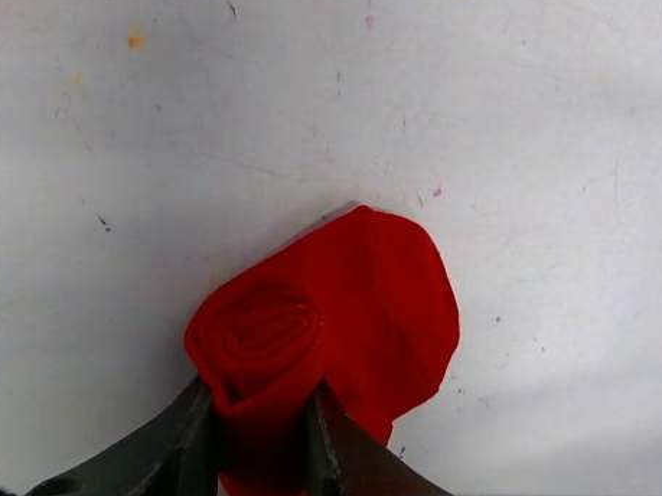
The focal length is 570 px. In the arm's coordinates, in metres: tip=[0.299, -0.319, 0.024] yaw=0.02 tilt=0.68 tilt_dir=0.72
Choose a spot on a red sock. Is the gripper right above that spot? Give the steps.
Red sock: at (312, 307)
Where the gripper would land: (265, 385)
Gap right in the picture ≈ 0.014 m
Gap up in the picture ≈ 0.020 m
Picture right, in the arm's axes = (cos(yaw), sin(yaw)) = (cos(0.02), sin(0.02)) = (1.000, 0.020)
Picture up, in the arm's axes = (-sin(yaw), cos(yaw)) = (-0.020, 1.000)
Move = gap right × picture right + gap up × picture up = 0.014 × (1.000, 0.020) + 0.020 × (-0.020, 1.000) = (0.014, 0.020) m
Target = tip + move = (0.299, -0.319) + (0.014, 0.020) = (0.313, -0.299) m
Distance to move = √(0.014² + 0.020²) = 0.024 m
Lined up (within 0.02 m)? 0.024 ≥ 0.02, so no
